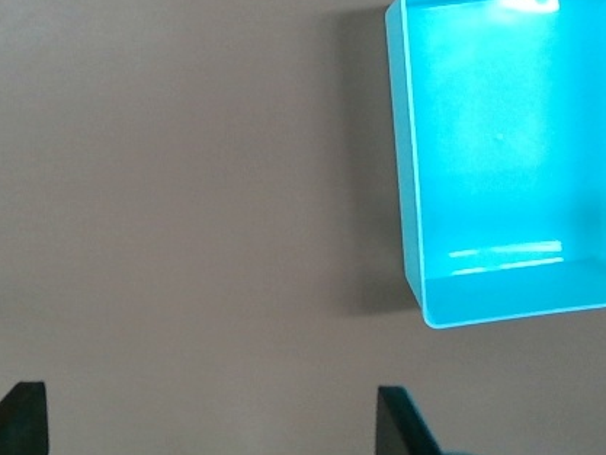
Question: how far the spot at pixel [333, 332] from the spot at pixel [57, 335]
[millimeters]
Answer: About 318 millimetres apart.

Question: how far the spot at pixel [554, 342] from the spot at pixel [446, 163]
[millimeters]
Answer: About 253 millimetres apart.

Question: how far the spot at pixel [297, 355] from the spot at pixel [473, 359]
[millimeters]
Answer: About 206 millimetres apart.

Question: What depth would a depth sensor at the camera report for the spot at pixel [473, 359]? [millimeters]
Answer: 685 millimetres or so.

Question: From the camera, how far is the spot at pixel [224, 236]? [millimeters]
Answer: Maybe 620 millimetres.

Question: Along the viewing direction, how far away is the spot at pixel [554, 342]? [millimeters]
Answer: About 688 millimetres.

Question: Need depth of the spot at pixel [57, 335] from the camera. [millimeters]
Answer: About 632 millimetres.

